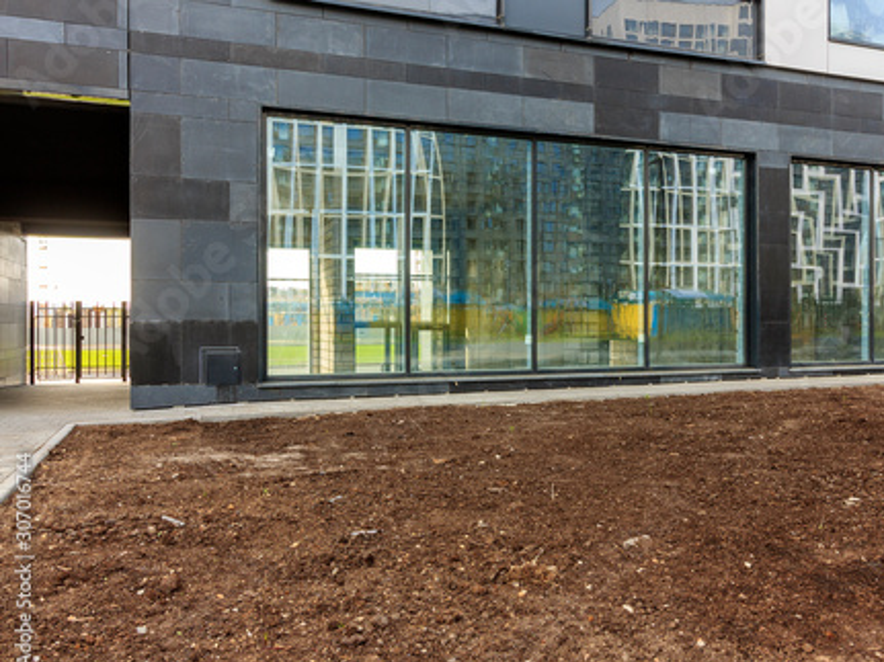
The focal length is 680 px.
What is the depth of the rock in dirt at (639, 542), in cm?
363.5
